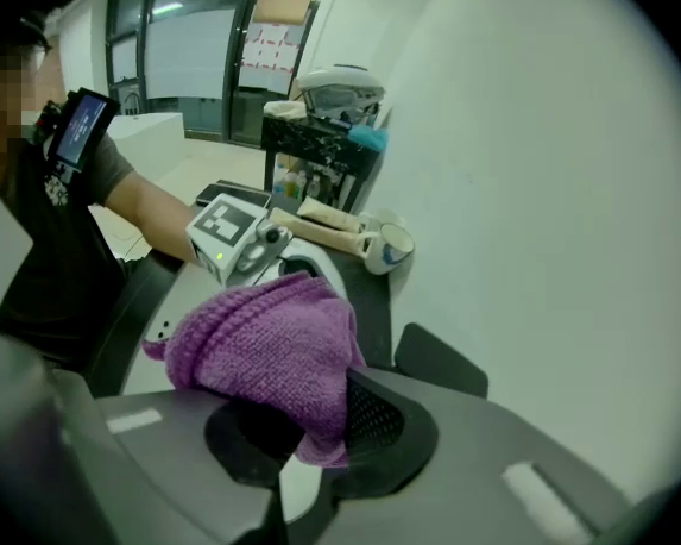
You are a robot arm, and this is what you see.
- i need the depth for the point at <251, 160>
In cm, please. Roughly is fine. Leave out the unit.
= 183
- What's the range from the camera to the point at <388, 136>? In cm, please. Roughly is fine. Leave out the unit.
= 72
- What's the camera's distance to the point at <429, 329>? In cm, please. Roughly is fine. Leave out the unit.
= 25
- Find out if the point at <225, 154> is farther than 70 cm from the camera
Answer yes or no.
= Yes.
